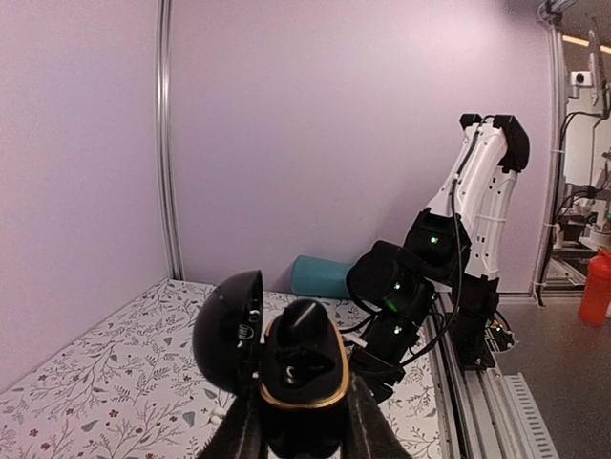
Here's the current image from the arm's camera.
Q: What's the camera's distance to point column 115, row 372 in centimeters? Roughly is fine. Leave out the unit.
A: 48
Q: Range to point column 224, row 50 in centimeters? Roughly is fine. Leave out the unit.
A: 75
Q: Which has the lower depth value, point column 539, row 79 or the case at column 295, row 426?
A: case at column 295, row 426
